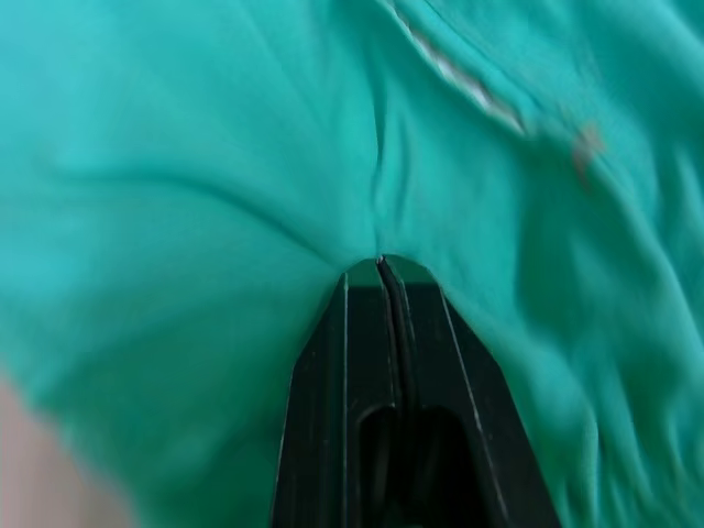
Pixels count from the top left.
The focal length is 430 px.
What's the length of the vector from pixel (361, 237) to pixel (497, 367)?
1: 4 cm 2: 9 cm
1
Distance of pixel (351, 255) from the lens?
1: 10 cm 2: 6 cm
1
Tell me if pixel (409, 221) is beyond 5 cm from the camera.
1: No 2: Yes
2
